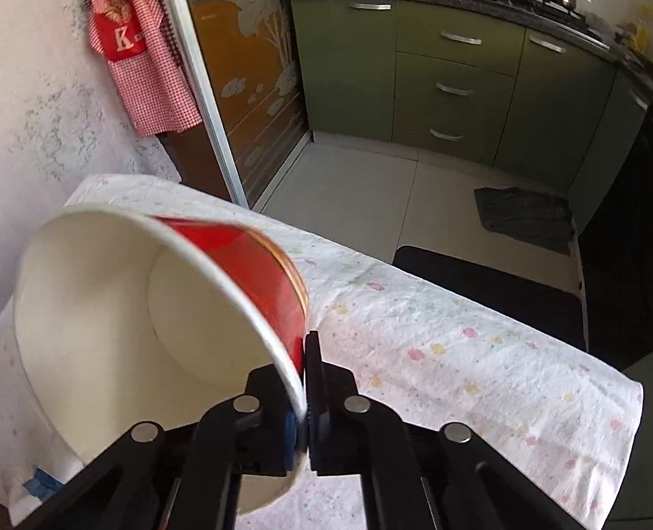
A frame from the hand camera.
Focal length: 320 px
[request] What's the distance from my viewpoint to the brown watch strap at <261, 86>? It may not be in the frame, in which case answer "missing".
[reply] missing
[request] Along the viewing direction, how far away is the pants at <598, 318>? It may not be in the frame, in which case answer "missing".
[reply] missing
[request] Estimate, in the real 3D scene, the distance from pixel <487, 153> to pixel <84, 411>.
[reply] 144.6 cm
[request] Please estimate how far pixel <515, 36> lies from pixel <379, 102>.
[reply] 64.3 cm
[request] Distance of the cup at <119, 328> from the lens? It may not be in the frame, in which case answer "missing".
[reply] 14.5 cm
